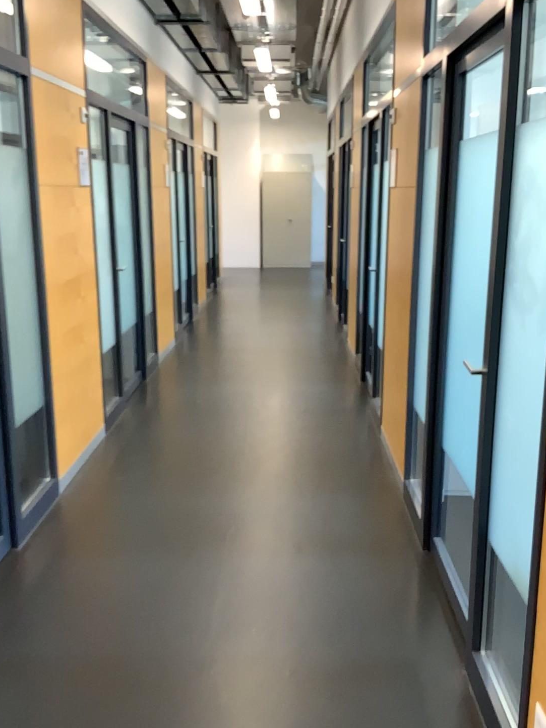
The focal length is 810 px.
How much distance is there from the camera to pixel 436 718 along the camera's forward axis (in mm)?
2431

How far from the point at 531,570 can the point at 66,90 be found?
348 centimetres

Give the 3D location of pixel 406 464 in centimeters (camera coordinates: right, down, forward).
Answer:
(69, 52, 415)

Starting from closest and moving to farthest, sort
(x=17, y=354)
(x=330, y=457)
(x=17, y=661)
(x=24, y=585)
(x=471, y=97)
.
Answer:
(x=17, y=661), (x=24, y=585), (x=17, y=354), (x=471, y=97), (x=330, y=457)

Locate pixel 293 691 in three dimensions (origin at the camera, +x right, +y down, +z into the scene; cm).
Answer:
(6, 104, 256)

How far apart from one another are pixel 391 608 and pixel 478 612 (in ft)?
2.05

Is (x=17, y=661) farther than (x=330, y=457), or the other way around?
(x=330, y=457)

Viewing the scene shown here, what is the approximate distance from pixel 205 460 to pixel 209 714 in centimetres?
234

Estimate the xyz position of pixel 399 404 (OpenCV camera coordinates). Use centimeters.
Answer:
(67, 21, 428)

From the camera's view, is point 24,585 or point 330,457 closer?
point 24,585

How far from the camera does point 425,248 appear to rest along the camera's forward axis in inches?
151

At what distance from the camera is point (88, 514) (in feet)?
13.0

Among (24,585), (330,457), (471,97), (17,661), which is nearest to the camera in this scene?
(17,661)

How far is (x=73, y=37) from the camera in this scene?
4.23m

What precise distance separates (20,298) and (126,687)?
5.92 feet

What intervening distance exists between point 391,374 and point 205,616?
191 centimetres

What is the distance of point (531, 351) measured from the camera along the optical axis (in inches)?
81.7

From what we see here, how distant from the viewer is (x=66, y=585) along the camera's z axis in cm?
324

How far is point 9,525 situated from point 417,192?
240 cm

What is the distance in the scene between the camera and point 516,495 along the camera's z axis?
6.89 ft

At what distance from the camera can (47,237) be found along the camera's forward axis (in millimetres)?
4174

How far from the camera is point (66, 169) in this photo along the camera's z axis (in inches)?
171
